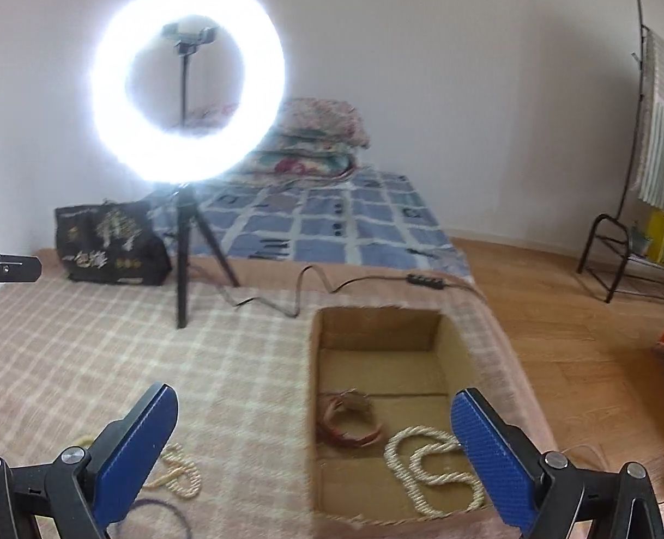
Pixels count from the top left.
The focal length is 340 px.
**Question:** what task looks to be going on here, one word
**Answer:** sorting

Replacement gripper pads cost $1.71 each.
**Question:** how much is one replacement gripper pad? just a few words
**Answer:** $1.71 each

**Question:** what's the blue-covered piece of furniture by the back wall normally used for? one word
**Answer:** sleeping

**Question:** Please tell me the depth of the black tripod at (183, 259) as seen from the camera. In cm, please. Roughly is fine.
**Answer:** 45 centimeters

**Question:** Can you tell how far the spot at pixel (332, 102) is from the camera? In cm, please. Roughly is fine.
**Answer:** 107 centimeters

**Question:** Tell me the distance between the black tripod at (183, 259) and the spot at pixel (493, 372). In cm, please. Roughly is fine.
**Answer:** 45 centimeters

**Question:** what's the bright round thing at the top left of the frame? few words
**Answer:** a ring light

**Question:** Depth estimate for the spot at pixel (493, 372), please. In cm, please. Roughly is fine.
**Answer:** 39 centimeters

